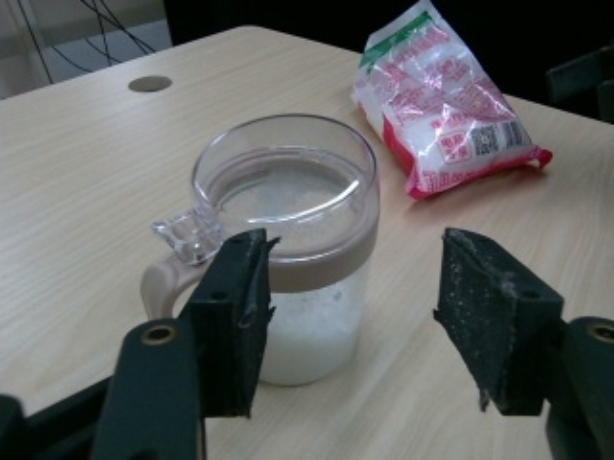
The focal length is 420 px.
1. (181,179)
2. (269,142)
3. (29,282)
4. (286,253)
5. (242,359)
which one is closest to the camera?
(242,359)

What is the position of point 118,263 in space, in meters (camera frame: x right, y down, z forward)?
(-0.123, 0.022, 0.275)

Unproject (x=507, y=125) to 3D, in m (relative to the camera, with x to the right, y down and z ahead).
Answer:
(0.158, -0.083, 0.322)

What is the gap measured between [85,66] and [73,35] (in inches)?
4.53

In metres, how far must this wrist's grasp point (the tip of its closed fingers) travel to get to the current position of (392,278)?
0.163

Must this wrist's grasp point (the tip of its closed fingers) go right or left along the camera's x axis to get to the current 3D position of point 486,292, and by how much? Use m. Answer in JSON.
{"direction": "right", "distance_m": 0.021}

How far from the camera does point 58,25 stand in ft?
4.779

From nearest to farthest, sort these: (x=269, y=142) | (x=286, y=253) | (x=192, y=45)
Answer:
1. (x=286, y=253)
2. (x=269, y=142)
3. (x=192, y=45)

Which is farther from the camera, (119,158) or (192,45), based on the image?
(192,45)

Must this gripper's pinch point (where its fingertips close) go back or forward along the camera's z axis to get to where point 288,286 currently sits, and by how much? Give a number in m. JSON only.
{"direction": "forward", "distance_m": 0.045}

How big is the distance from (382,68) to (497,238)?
19.7cm

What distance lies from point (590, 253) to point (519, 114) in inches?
8.77

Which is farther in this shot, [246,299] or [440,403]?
[440,403]

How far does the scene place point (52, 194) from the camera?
0.327 metres

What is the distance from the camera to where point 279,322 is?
0.583 feet

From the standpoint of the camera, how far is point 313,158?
0.650 feet

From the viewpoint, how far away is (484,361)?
3.23 inches

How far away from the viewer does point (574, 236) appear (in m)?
0.303

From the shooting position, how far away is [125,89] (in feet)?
1.564

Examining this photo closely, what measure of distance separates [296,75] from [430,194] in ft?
0.886

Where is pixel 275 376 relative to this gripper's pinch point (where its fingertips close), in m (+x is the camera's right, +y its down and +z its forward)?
(-0.029, 0.065, 0.094)

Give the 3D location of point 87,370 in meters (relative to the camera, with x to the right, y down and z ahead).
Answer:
(-0.113, 0.073, 0.217)

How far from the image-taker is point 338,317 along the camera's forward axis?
185mm

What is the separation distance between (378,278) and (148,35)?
171.3 centimetres

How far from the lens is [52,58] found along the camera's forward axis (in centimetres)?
151.3

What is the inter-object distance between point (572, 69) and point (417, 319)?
231mm
